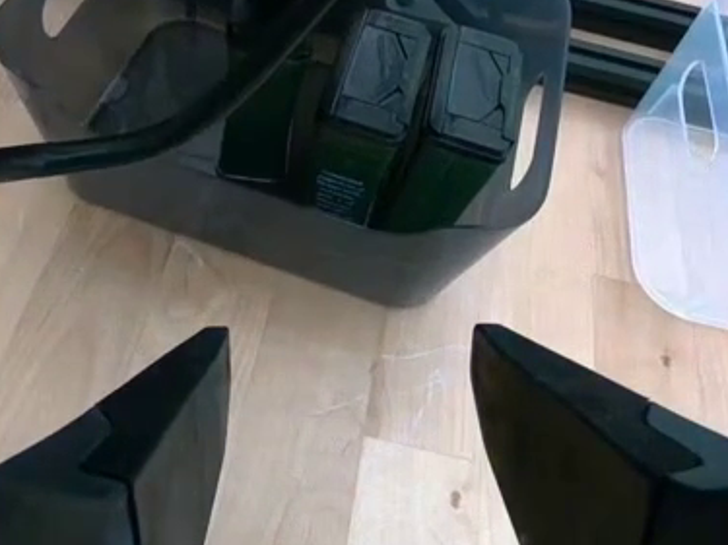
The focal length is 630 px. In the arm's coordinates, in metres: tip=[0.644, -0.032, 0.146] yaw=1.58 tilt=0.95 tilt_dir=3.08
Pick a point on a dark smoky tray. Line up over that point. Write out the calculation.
Dark smoky tray: pixel (375, 258)
Going straight down, the gripper lands at: (277, 510)
Error right in the image ≈ 0.031 m
Error up in the image ≈ 0.079 m
Image right, in the arm's axes = (cos(yaw), sin(yaw)) = (cos(1.58), sin(1.58)) = (-0.009, 1.000)
Image up, in the arm's axes = (-sin(yaw), cos(yaw)) = (-1.000, -0.009)
Move = error right * image right + error up * image up = 0.031 * (-0.009, 1.000) + 0.079 * (-1.000, -0.009) = (-0.079, 0.030) m
Target = tip + move = (0.644, -0.032) + (-0.079, 0.030) = (0.565, -0.002) m
Distance to move = sqrt((-0.079)^2 + 0.030^2) = 0.085 m
Lined up to begin with (within 0.02 m)? 0.085 >= 0.02, so no
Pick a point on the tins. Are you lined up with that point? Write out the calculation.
Tins: pixel (379, 76)
Going straight down, the gripper lands at: (277, 510)
Error right in the image ≈ 0.024 m
Error up in the image ≈ 0.122 m
Image right, in the arm's axes = (cos(yaw), sin(yaw)) = (cos(1.58), sin(1.58)) = (-0.009, 1.000)
Image up, in the arm's axes = (-sin(yaw), cos(yaw)) = (-1.000, -0.009)
Move = error right * image right + error up * image up = 0.024 * (-0.009, 1.000) + 0.122 * (-1.000, -0.009) = (-0.122, 0.023) m
Target = tip + move = (0.644, -0.032) + (-0.122, 0.023) = (0.522, -0.009) m
Distance to move = sqrt((-0.122)^2 + 0.023^2) = 0.124 m
Lined up (within 0.02 m)? 0.124 >= 0.02, so no
